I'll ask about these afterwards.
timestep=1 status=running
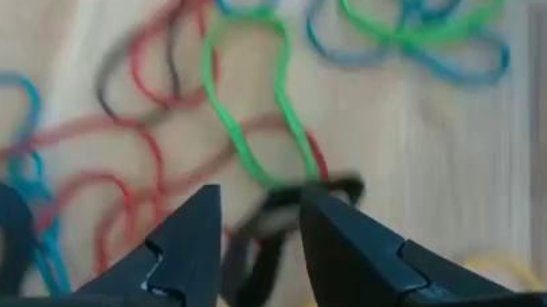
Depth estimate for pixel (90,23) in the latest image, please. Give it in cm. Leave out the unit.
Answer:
17.1
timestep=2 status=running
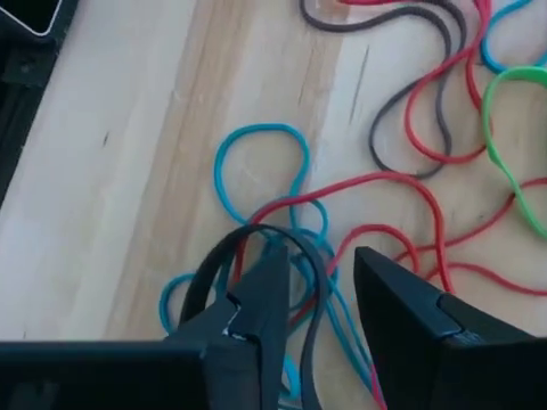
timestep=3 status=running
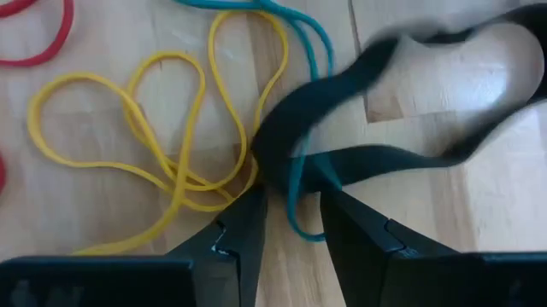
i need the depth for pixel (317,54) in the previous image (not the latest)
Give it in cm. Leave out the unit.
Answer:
16.2
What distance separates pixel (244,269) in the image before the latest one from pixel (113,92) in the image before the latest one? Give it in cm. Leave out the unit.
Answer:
10.7
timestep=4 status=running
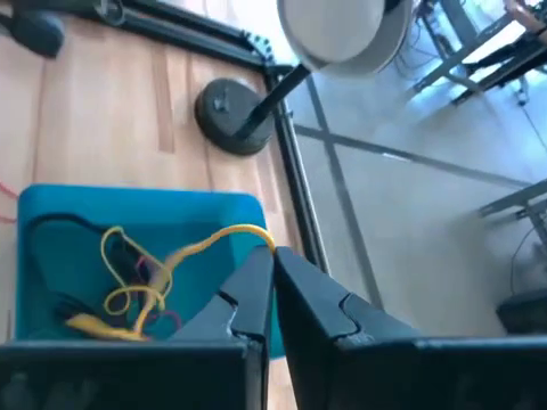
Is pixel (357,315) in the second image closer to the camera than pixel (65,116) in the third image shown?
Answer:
No.
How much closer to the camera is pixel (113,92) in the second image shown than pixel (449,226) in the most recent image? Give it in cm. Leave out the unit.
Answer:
234.6
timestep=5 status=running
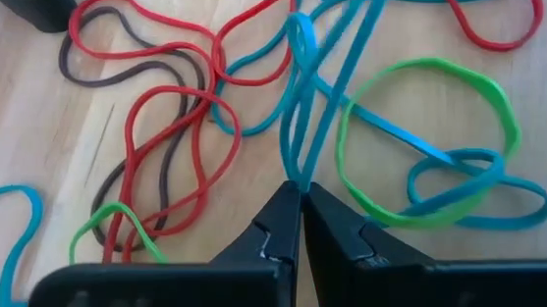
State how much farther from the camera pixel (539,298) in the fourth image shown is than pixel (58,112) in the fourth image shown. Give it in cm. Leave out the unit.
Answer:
186.3
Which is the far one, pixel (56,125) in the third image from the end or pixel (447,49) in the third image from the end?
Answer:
pixel (447,49) in the third image from the end
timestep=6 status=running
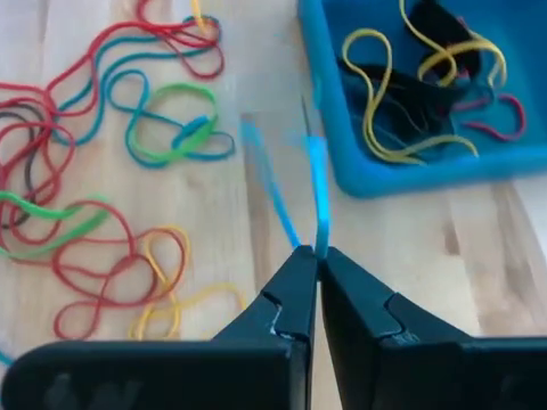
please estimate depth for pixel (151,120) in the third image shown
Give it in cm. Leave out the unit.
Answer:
10.2
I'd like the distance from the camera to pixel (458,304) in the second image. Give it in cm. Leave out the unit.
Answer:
6.9
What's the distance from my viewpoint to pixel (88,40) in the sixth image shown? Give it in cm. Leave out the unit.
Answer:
26.4
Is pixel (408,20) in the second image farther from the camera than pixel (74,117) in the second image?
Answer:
No.
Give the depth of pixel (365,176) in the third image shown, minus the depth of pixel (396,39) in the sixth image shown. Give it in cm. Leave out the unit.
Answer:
-16.3
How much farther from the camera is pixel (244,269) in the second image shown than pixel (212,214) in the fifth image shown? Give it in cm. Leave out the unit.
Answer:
3.1
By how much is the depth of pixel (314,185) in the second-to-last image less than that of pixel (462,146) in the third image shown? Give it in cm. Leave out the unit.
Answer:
2.0
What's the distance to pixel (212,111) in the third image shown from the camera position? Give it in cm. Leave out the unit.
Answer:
10.6
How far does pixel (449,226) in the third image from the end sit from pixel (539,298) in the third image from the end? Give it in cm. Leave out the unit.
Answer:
62.2
